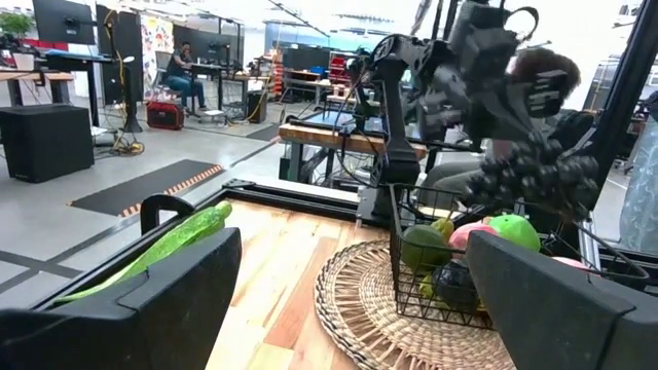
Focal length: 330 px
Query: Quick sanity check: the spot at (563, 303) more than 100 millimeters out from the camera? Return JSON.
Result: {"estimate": false}
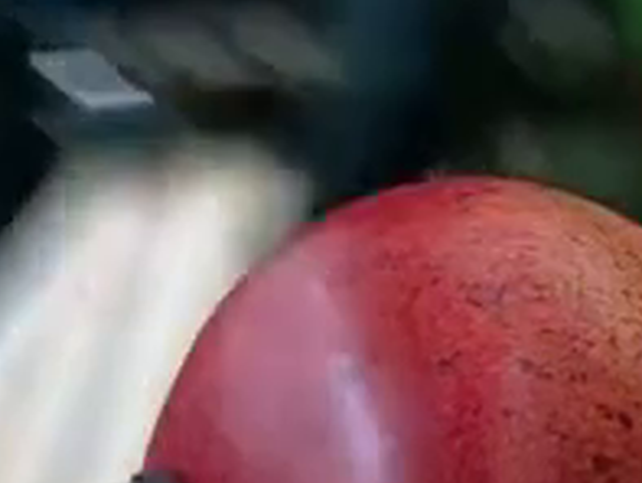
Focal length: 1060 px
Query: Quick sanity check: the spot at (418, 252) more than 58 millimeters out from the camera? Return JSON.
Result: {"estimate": true}
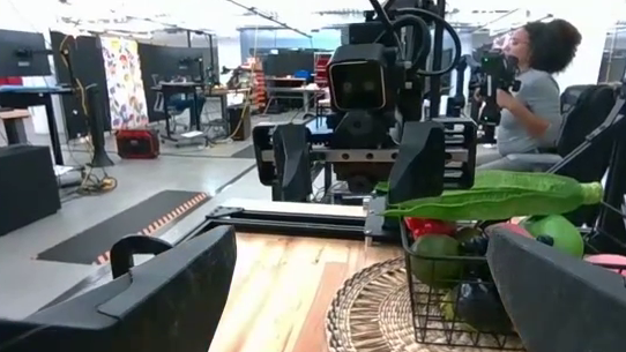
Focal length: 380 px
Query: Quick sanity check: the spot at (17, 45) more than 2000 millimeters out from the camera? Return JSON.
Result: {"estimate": true}
